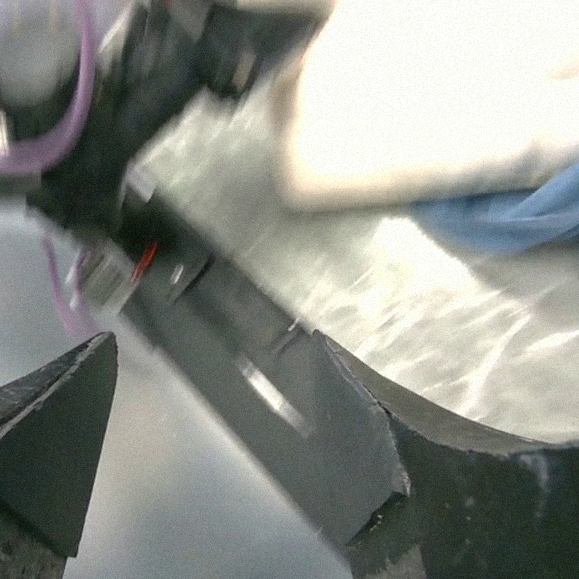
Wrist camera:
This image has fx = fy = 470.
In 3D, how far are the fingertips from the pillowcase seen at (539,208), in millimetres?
~332 mm.
